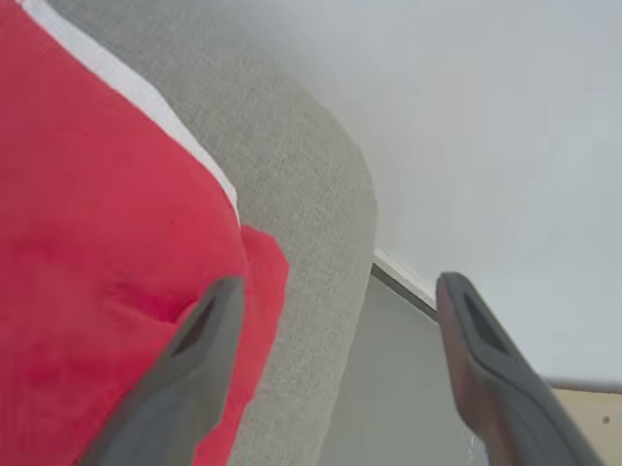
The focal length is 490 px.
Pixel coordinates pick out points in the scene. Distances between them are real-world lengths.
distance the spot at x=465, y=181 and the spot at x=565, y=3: 19.6cm
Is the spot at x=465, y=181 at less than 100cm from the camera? yes
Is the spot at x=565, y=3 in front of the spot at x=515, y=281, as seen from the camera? yes
